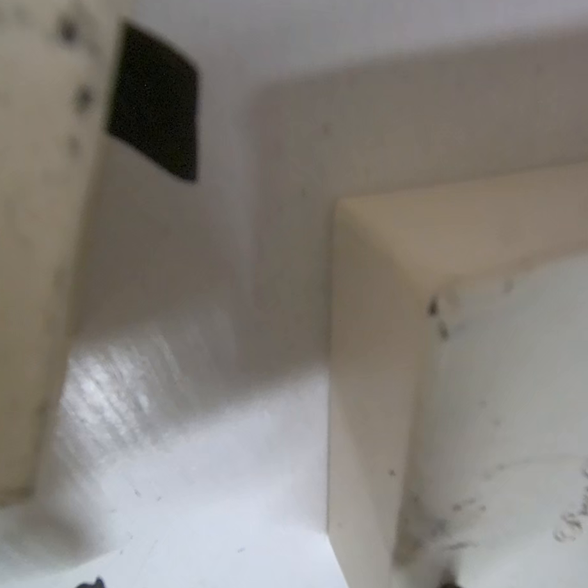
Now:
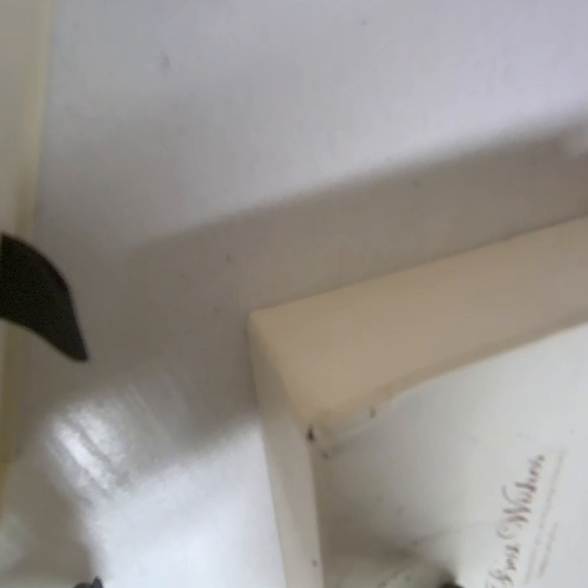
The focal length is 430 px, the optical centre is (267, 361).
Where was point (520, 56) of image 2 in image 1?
out of view
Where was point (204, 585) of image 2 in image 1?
[245, 504]
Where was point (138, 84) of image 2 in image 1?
out of view
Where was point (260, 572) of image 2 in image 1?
[301, 499]
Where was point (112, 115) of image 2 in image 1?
out of view
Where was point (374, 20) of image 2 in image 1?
out of view
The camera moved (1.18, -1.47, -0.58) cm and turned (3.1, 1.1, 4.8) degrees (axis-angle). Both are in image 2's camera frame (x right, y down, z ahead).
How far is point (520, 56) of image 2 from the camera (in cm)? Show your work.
Match in image 1: out of view, so can't triangulate
Depth ≈ 7.6 cm
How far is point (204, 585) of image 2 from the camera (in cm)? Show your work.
Match in image 1: (245, 504)
Lens distortion: small, but non-square pixels can throw off triangulation
Depth ≈ 11.3 cm
